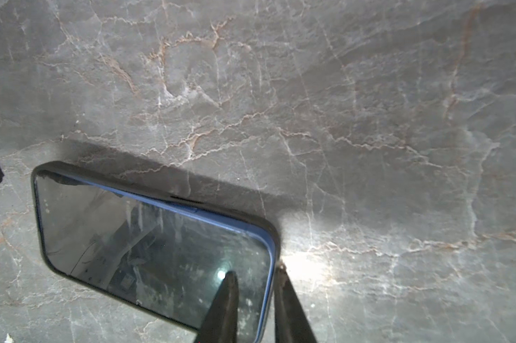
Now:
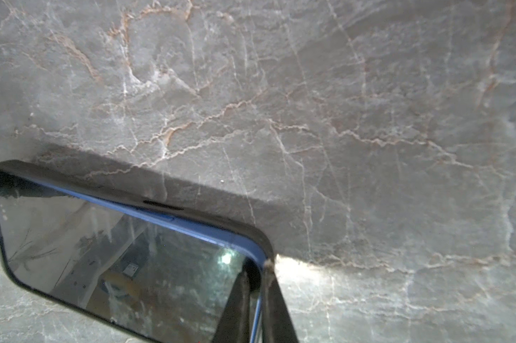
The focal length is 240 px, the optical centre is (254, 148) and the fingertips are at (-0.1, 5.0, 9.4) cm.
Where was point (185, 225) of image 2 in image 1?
[207, 216]
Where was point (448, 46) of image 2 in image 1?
[419, 72]
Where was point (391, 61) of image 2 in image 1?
[375, 83]
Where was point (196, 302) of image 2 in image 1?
[213, 284]
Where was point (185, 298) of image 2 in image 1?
[204, 280]
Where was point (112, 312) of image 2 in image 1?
[138, 295]
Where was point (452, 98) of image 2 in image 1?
[423, 112]
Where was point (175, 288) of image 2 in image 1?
[196, 271]
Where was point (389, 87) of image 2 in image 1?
[374, 103]
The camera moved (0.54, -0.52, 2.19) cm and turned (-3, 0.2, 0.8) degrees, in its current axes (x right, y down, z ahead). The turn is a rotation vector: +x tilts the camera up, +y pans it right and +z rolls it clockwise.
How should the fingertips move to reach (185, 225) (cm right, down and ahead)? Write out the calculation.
In image 1: (207, 216)
Lens distortion: small
Without the rotation = (207, 216) rotated by (3, -0.2, -0.8) degrees = (208, 203)
Disparity in x = 208 - 185 = 23 px
Pixels from centre = 208 - 254 = -46 px
Depth = (focal length · move right - pixels from centre · move ahead) / disparity = (240 · 0.54 - (-46) · 2.19) / 23 = (129.6 - (-100.74)) / 23 = 230.34 / 23 = 10.0 cm
Right of the camera ≈ -2.9 cm
Down from the camera ≈ 3.0 cm
Offset = (right, down, depth) - fingertips = (-2.9, 3.0, 10.0) - (-0.1, 5.0, 9.4) = (-2.8, -2.0, 0.6) cm
If I closed now, would that point be between the fingertips? maybe
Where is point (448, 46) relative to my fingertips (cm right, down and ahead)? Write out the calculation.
In image 1: (419, 72)
Lens distortion: small
Without the rotation = (419, 72) rotated by (3, -0.2, -0.8) degrees = (420, 56)
Disparity in x = 420 - 448 = -28 px
Pixels from centre = 420 - 254 = 166 px
Depth = (focal length · move right - pixels from centre · move ahead) / disparity = (240 · 0.54 - 166 · 2.19) / (-28) = (129.6 - 363.54) / (-28) = -233.94 / (-28) = 8.4 cm
Right of the camera ≈ 6.8 cm
Down from the camera ≈ -3.3 cm
Offset = (right, down, depth) - fingertips = (6.8, -3.3, 8.4) - (-0.1, 5.0, 9.4) = (6.9, -8.3, -1.0) cm
If I closed now, would that point be between the fingertips? no
